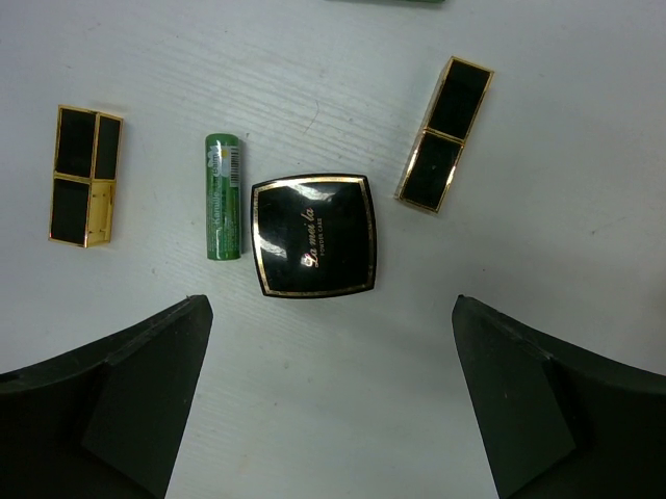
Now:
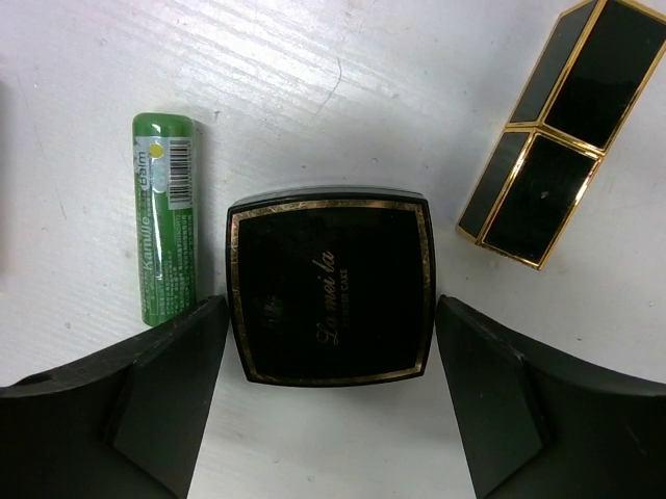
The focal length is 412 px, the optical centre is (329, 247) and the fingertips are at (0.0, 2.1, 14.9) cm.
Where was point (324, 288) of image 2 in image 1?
[308, 231]
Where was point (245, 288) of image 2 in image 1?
[261, 233]
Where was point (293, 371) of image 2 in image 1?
[292, 287]
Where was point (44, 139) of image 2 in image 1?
[147, 154]
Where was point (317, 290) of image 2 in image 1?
[304, 232]
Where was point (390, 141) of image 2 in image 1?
[349, 146]
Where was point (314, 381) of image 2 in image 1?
[305, 293]
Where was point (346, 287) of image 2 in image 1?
[321, 229]
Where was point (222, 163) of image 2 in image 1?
[250, 163]
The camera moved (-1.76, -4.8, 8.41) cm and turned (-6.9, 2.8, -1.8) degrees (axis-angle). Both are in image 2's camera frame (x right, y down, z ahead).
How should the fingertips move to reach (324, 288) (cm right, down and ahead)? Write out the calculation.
In image 1: (308, 231)
Lens distortion: small
Corrected for the turn = (308, 231) rotated by (6.9, -2.8, 1.8) degrees = (289, 180)
Disparity in y = 180 - 288 = -108 px
Pixels from centre = 180 - 247 = -67 px
Depth = (focal length · move down - pixels from centre · move ahead) / disparity = (412 · (-4.8) - (-67) · 8.41) / (-108) = (-1977.6 - (-563.47)) / (-108) = -1414.13 / (-108) = 13.1 cm
Right of the camera = (x - centre x) · depth / focal length = (324 - 329) · 13.1 / 412 = -0.2 cm
Down from the camera = (y - centre y) · depth / focal length = (288 - 247) · 13.1 / 412 = 1.3 cm
Offset = (right, down, depth) - fingertips = (-0.2, 1.3, 13.1) - (0.0, 2.1, 14.9) = (-0.2, -0.8, -1.8) cm
Between the fingers? no
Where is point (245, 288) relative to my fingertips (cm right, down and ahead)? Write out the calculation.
In image 1: (261, 233)
Lens distortion: small
Corrected for the turn = (261, 233) rotated by (6.9, -2.8, 1.8) degrees = (240, 180)
Disparity in y = 180 - 288 = -108 px
Pixels from centre = 180 - 247 = -67 px
Depth = (focal length · move down - pixels from centre · move ahead) / disparity = (412 · (-4.8) - (-67) · 8.41) / (-108) = (-1977.6 - (-563.47)) / (-108) = -1414.13 / (-108) = 13.1 cm
Right of the camera = (x - centre x) · depth / focal length = (245 - 329) · 13.1 / 412 = -2.7 cm
Down from the camera = (y - centre y) · depth / focal length = (288 - 247) · 13.1 / 412 = 1.3 cm
Offset = (right, down, depth) - fingertips = (-2.7, 1.3, 13.1) - (0.0, 2.1, 14.9) = (-2.7, -0.8, -1.8) cm
Between the fingers? no
